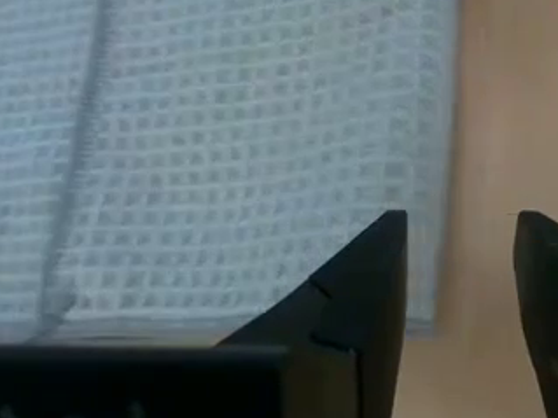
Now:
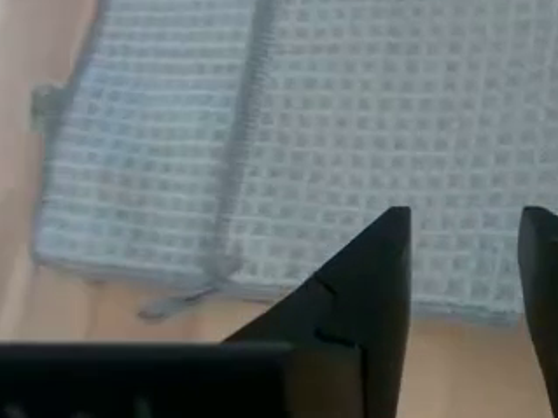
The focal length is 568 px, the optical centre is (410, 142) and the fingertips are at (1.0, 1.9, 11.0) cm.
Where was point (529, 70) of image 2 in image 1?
[353, 64]
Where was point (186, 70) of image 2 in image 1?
[22, 107]
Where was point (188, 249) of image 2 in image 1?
[24, 293]
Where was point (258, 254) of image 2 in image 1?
[91, 287]
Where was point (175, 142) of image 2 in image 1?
[12, 183]
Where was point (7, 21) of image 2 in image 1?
out of view
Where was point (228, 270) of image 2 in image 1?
[62, 308]
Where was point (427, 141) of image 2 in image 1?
[261, 148]
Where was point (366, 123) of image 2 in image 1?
[202, 137]
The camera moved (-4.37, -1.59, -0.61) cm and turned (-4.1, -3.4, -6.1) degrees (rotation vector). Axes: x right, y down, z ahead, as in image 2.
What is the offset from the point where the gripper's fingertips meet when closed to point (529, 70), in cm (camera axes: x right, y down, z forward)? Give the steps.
In image 1: (353, 64)
Lens distortion: small
With the camera's turn undone = (353, 64) rotated by (4.1, 3.4, 6.1) degrees = (397, 19)
Shift in x = 397 - 529 = -132 px
Pixels from centre = 397 - 410 = -13 px
Depth = (focal length * move right - pixels from centre * move ahead) / shift = (568 * (-4.37) - (-13) * (-0.61)) / (-132) = (-2482.16 - 7.93) / (-132) = -2490.09 / (-132) = 18.9 cm
Right of the camera = (x - centre x) * depth / focal length = (529 - 410) * 18.9 / 568 = 4.0 cm
Down from the camera = (y - centre y) * depth / focal length = (70 - 142) * 18.9 / 568 = -2.4 cm
Offset = (right, down, depth) - fingertips = (4.0, -2.4, 18.9) - (1.0, 1.9, 11.0) = (3.0, -4.3, 7.9) cm
Between the fingers? no
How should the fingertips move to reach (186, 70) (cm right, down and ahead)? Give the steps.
In image 1: (22, 107)
Lens distortion: small
With the camera's turn undone = (22, 107) rotated by (4.1, 3.4, 6.1) degrees = (74, 30)
Shift in x = 74 - 186 = -112 px
Pixels from centre = 74 - 410 = -336 px
Depth = (focal length * move right - pixels from centre * move ahead) / shift = (568 * (-4.37) - (-336) * (-0.61)) / (-112) = (-2482.16 - 204.96) / (-112) = -2687.12 / (-112) = 24.0 cm
Right of the camera = (x - centre x) * depth / focal length = (186 - 410) * 24.0 / 568 = -9.5 cm
Down from the camera = (y - centre y) * depth / focal length = (70 - 142) * 24.0 / 568 = -3.0 cm
Offset = (right, down, depth) - fingertips = (-9.5, -3.0, 24.0) - (1.0, 1.9, 11.0) = (-10.5, -4.9, 13.0) cm
Between the fingers? no
